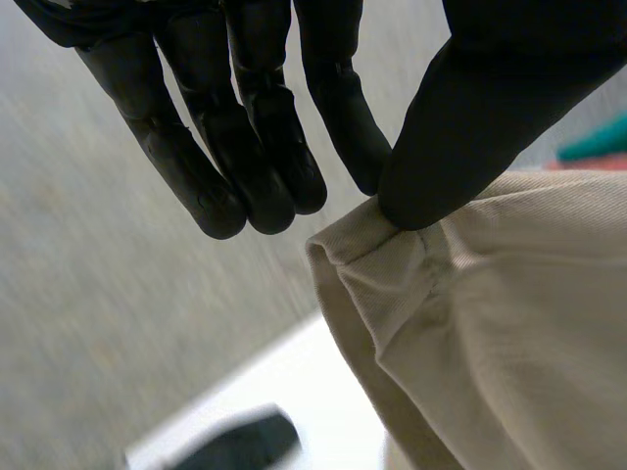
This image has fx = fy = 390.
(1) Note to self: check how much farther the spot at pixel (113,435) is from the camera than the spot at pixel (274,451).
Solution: 0.203 metres farther.
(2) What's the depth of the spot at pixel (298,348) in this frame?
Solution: 0.635 metres.
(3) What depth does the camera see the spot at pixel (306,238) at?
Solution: Looks like 0.745 metres.
